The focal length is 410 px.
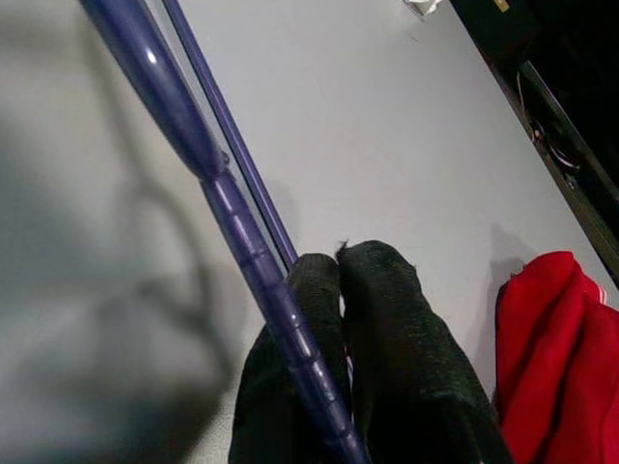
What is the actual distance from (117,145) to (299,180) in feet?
0.23

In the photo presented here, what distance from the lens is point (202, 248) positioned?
116 millimetres

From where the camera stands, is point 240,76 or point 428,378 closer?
point 428,378

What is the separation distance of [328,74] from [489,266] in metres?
0.16

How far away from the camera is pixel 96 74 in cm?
11.7

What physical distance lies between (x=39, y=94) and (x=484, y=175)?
0.33 metres

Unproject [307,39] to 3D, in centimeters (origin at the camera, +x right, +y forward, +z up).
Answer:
(-0.1, 22.6, 11.0)

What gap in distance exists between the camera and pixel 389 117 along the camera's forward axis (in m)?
0.26

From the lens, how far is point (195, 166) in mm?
51

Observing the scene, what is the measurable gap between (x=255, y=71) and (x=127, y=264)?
0.365 feet

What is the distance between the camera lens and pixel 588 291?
0.28 m

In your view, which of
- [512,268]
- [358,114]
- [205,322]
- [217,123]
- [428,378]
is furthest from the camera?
[512,268]

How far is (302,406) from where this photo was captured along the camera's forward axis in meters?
0.06

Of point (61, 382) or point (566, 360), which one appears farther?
point (566, 360)

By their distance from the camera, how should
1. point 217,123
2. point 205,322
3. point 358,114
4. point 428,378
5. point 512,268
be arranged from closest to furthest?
point 428,378 < point 205,322 < point 217,123 < point 358,114 < point 512,268

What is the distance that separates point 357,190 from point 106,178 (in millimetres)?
113

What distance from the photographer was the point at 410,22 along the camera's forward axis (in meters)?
0.41

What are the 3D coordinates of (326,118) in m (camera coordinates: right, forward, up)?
(0.008, 0.200, 0.057)

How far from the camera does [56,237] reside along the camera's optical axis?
0.09 meters

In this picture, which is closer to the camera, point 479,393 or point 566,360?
point 479,393

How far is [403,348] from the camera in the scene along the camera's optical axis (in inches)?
2.42

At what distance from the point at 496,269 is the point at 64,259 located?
25.3 centimetres

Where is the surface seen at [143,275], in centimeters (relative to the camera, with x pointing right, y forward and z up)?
(-4.2, 10.1, -1.1)
